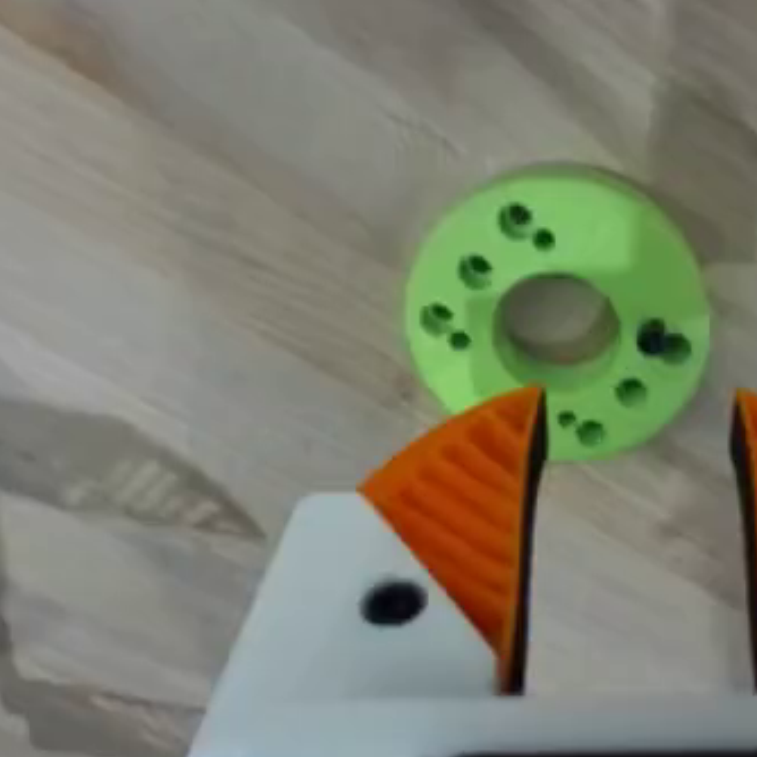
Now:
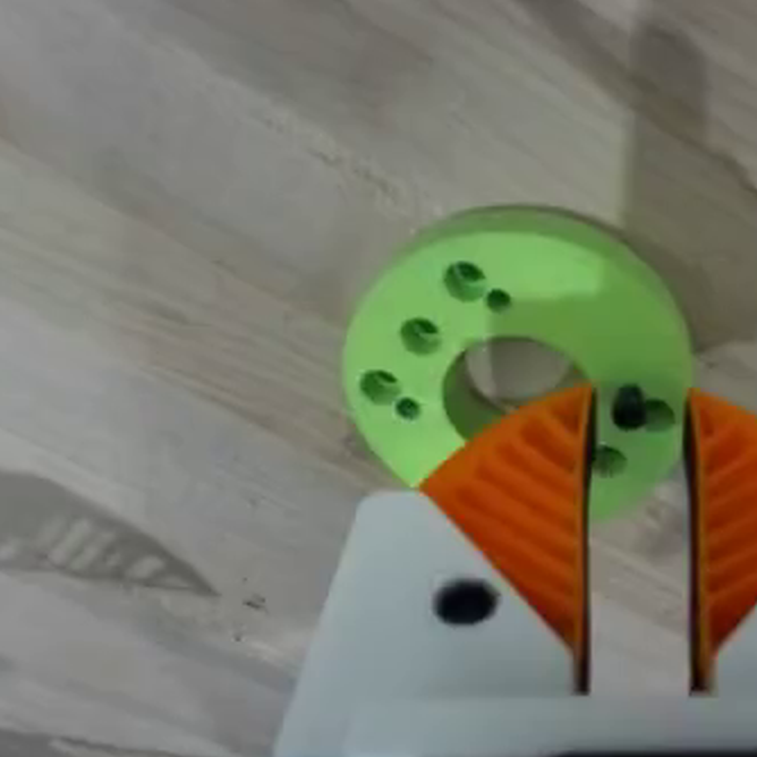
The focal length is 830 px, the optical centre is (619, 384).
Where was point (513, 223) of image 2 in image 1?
[558, 174]
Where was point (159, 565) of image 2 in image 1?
[215, 509]
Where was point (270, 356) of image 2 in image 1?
[336, 302]
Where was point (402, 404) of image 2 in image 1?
[453, 337]
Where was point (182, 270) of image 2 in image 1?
[266, 221]
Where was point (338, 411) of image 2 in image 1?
[390, 355]
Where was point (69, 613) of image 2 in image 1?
[124, 557]
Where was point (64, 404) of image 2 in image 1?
[147, 346]
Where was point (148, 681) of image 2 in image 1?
[190, 630]
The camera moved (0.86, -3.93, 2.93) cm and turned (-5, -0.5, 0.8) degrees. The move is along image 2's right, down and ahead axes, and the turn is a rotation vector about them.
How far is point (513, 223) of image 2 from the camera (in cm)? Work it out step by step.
Match in image 1: (558, 174)
Lens distortion: small
Without the rotation = (558, 174) rotated by (5, 0.5, -0.8) degrees = (560, 96)
Parallax in y = 96 − 223 = -127 px
Pixels from centre = 96 − 384 = -288 px
Depth = (focal length × move down − pixels from centre × move ahead) / parallax = (830 × (-3.93) − (-288) × 2.93) / (-127) = (-3261.9 − (-843.84)) / (-127) = -2418.06 / (-127) = 19.0 cm
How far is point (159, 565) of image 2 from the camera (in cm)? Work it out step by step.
Match in image 1: (215, 509)
Lens distortion: small
Without the rotation = (215, 509) rotated by (5, 0.5, -0.8) degrees = (229, 441)
Parallax in y = 441 − 565 = -124 px
Pixels from centre = 441 − 384 = 57 px
Depth = (focal length × move down − pixels from centre × move ahead) / parallax = (830 × (-3.93) − 57 × 2.93) / (-124) = (-3261.9 − 167.01) / (-124) = -3428.91 / (-124) = 27.7 cm
